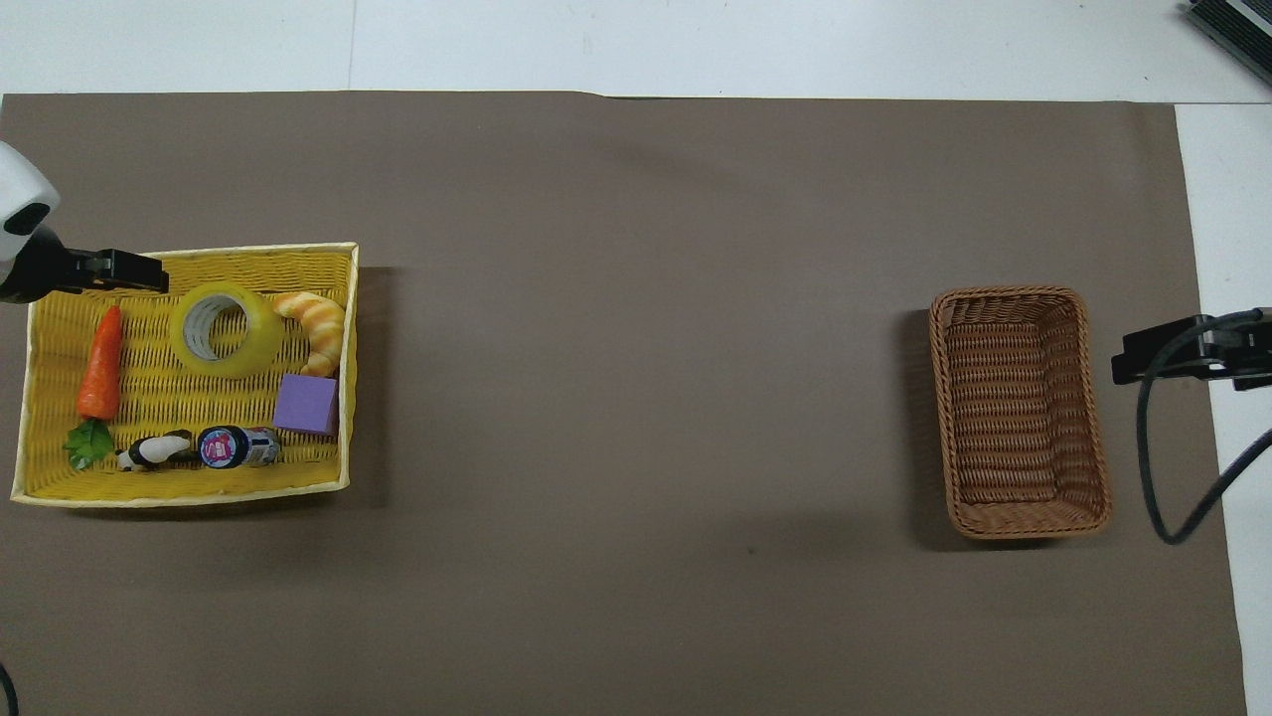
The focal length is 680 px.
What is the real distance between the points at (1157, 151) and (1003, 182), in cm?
21.9
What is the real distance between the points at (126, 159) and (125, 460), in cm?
41.5
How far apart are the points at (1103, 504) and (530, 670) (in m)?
0.707
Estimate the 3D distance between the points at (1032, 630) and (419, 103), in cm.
104.4
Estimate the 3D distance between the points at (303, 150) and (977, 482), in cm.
98.2
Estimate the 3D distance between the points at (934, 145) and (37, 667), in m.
1.304
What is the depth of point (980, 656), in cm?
83.3
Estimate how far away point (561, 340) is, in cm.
88.5
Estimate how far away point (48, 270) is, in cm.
58.7
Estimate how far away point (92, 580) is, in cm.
82.7
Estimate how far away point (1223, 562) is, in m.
0.853
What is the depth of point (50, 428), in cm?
82.5
